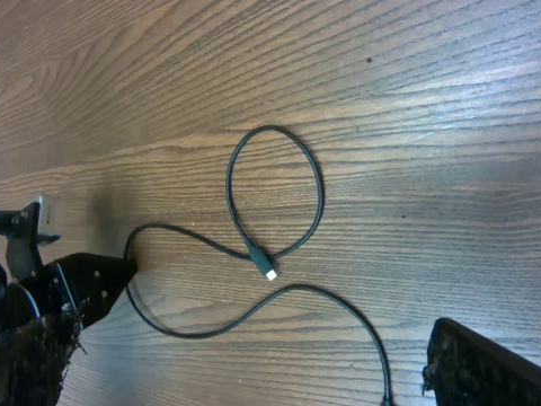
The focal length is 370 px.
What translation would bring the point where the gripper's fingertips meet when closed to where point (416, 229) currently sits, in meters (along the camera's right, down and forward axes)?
(0.105, -0.016, 0.161)

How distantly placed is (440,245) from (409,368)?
0.321 ft

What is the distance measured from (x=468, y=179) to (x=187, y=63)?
246 millimetres

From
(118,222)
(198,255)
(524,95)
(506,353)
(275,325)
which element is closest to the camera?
(506,353)

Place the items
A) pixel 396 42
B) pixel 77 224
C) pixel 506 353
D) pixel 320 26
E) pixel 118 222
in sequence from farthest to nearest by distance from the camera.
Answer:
pixel 77 224 > pixel 118 222 > pixel 320 26 > pixel 396 42 > pixel 506 353

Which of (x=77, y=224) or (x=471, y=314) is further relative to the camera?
(x=77, y=224)

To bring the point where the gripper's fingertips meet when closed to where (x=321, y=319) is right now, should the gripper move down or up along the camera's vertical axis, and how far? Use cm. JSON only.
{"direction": "down", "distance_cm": 6.2}

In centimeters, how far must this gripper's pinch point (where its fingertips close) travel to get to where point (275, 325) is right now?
24.6

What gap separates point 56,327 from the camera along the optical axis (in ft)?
0.285

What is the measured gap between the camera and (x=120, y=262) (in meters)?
0.382

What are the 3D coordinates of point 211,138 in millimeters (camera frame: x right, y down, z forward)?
(-54, -58, 328)

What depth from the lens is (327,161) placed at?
0.914ft

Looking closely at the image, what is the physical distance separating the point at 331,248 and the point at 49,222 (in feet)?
0.867

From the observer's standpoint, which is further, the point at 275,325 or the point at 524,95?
the point at 275,325

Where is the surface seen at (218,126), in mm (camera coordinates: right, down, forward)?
(-47, -67, 322)

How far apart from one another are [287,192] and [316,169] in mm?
31

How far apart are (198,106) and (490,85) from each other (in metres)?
0.224

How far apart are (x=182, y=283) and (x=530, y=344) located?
0.292 metres

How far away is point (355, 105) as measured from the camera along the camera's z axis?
0.262 m

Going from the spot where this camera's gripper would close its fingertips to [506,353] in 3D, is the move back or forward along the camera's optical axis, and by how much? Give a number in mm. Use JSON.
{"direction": "back", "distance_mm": 19}

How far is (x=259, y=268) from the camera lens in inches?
12.62

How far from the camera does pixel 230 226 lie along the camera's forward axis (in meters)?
0.334

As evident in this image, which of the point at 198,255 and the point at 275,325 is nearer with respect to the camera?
the point at 275,325

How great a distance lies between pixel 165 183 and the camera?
36.5cm

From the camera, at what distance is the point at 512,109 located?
0.717 ft

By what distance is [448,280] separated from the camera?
0.826 feet

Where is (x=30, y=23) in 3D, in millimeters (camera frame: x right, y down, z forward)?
(-297, -223, 433)
